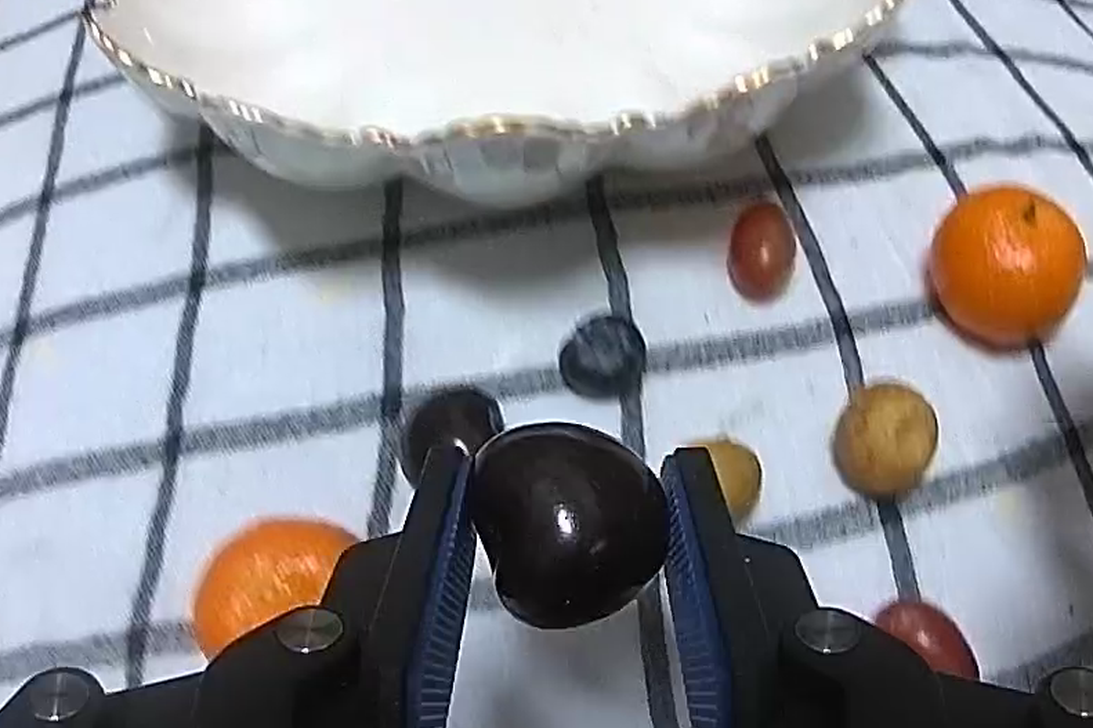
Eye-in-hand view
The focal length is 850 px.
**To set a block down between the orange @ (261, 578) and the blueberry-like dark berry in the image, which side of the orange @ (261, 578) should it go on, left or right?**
right

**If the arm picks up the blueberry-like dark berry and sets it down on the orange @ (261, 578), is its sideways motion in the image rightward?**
no

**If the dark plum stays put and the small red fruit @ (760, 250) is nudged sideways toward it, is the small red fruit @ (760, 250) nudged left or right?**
left

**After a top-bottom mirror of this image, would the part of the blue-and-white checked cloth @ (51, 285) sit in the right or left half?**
left

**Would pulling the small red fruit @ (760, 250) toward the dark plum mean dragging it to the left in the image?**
yes

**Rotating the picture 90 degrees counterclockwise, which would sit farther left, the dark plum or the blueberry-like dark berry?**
the blueberry-like dark berry

